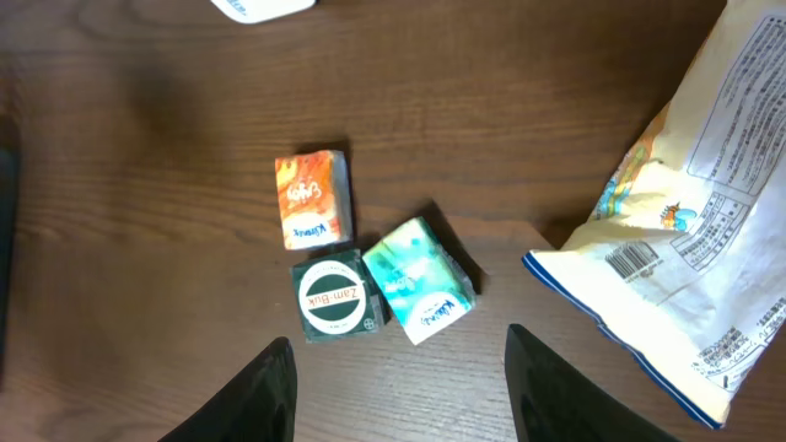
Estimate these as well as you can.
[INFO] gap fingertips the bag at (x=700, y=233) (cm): 20.8
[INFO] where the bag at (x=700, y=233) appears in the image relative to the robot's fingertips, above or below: above
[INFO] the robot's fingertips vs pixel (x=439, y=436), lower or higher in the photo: higher
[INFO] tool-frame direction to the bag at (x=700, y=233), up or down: down
